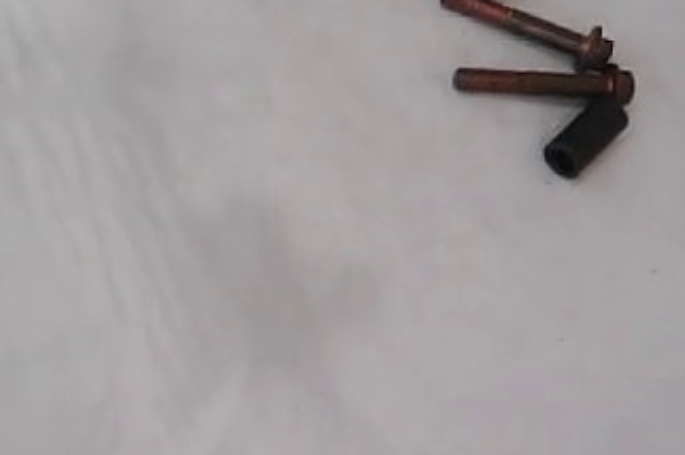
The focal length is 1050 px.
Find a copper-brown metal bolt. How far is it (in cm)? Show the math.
Pixel: (590, 45)
Opposite edges: (441, 4), (611, 53)
Span in pixels = √((611 - 441)² + (53 - 4)²) = 177 px
Actual span ≈ 7.1 cm
Depth = focal length × actual span / span in pixels = 1050 × 7.1 / 177 = 42.1 cm
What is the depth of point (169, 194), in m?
0.382
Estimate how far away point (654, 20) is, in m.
0.451
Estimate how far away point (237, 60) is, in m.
0.403
